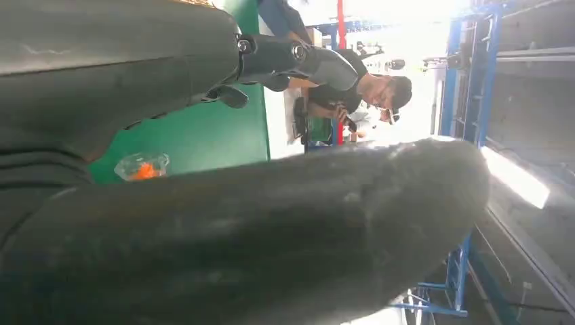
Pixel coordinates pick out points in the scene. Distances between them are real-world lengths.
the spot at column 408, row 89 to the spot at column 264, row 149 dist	0.96 m.
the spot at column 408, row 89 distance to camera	1.52 m.
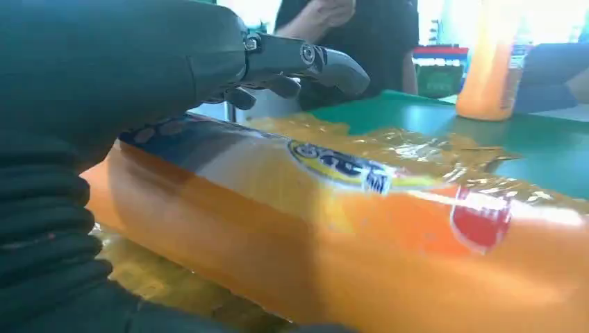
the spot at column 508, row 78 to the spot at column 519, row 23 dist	0.07 m.
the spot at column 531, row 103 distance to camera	0.51 m.
